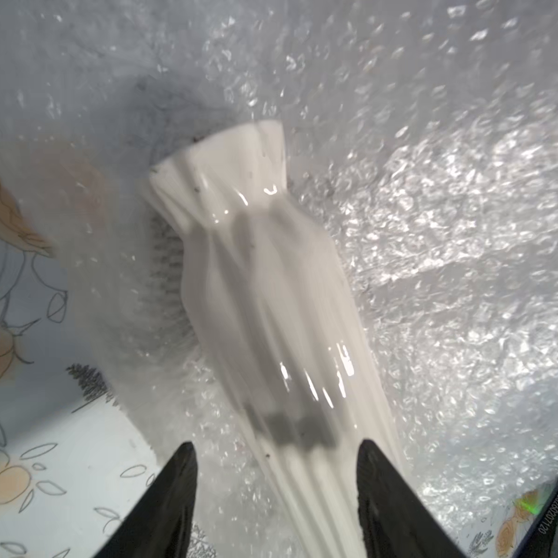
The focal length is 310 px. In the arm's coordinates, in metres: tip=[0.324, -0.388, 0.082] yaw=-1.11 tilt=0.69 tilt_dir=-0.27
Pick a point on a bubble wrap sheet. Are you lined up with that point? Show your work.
Bubble wrap sheet: pixel (502, 132)
Where the gripper would land if it went straight down: (213, 397)
Error right in the picture: about 0.075 m
Error up in the picture: about 0.098 m
Picture right, in the arm's axes = (cos(yaw), sin(yaw)) = (cos(-1.11), sin(-1.11)) = (0.445, -0.896)
Picture up, in the arm's axes = (-sin(yaw), cos(yaw)) = (0.896, 0.445)
Move = error right * picture right + error up * picture up = 0.075 * (0.445, -0.896) + 0.098 * (0.896, 0.445) = (0.121, -0.024) m
Goal = tip + move = (0.324, -0.388) + (0.121, -0.024) = (0.445, -0.412) m
Length of the move = sqrt(0.121^2 + (-0.024)^2) = 0.123 m
Lined up (within 0.02 m)? 0.123 >= 0.02, so no
